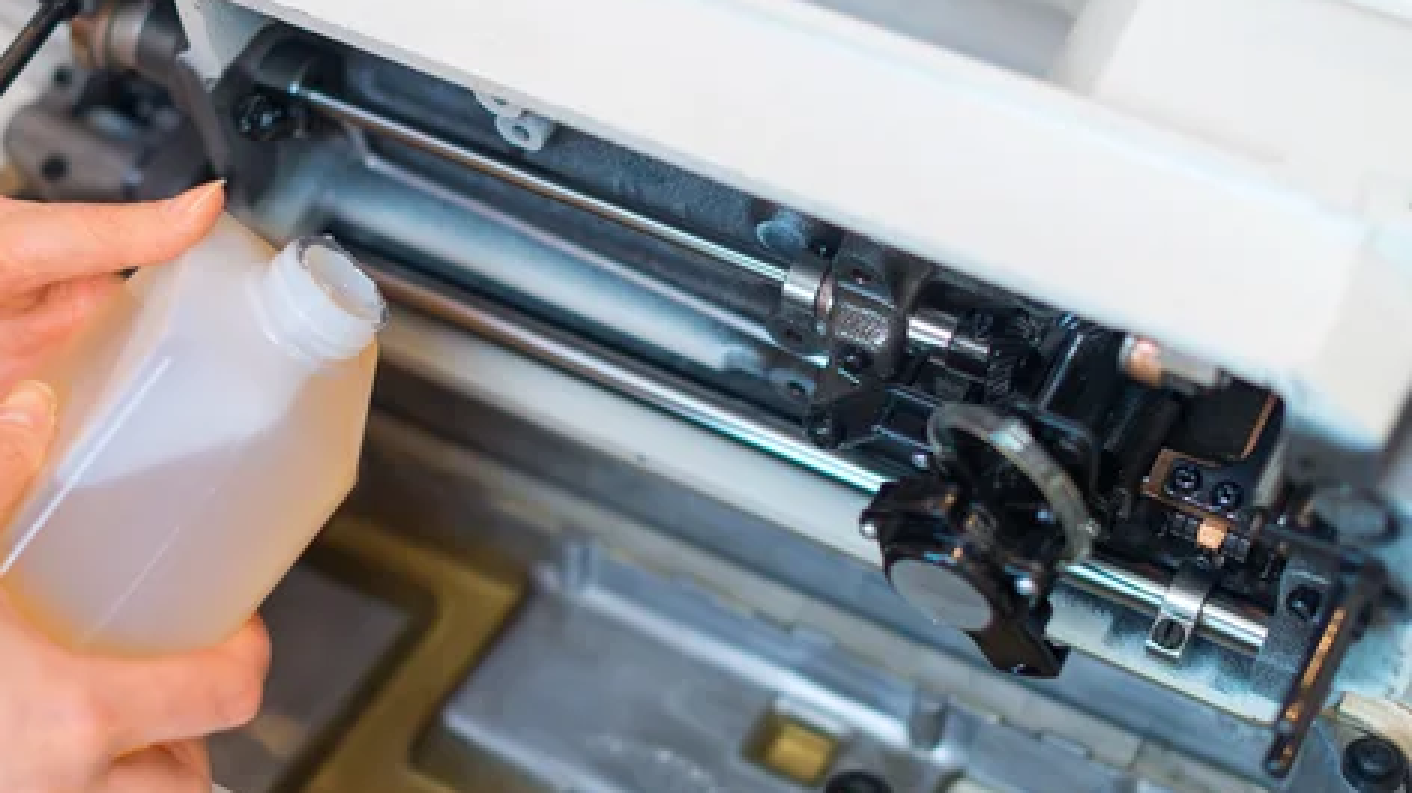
Depth of the plastic bottle @ (195, 444) from the viewer? 68.5 centimeters
What's the minimum gripper opening that fits around the metal rod @ (770, 435)? 0.7 centimeters
Check whether the plastic bottle @ (195, 444) measures more than 9.8 centimeters from side to side. Answer yes or no. no
Say the depth of the metal rod @ (770, 435). 74.8 centimeters
